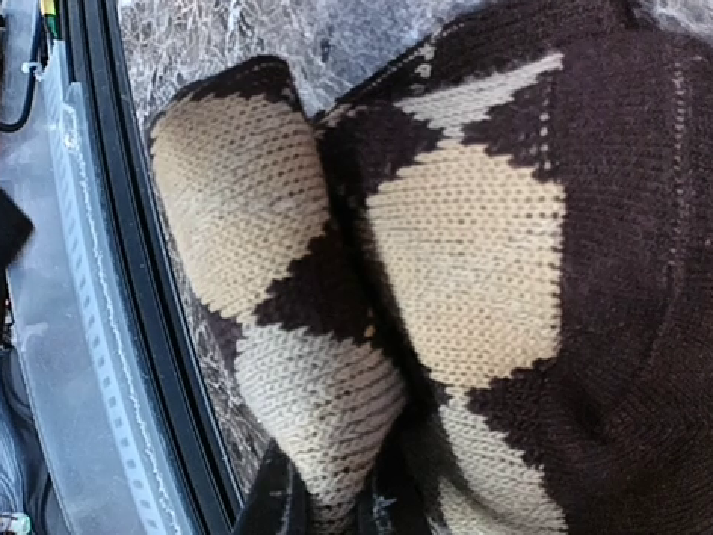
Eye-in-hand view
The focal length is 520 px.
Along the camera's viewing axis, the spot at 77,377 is 0.289 m out.
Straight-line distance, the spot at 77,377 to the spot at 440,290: 0.298 m.
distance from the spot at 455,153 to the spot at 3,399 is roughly 0.968 m
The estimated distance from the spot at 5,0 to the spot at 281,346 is 0.682 m.
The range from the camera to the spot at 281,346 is 0.070 m.
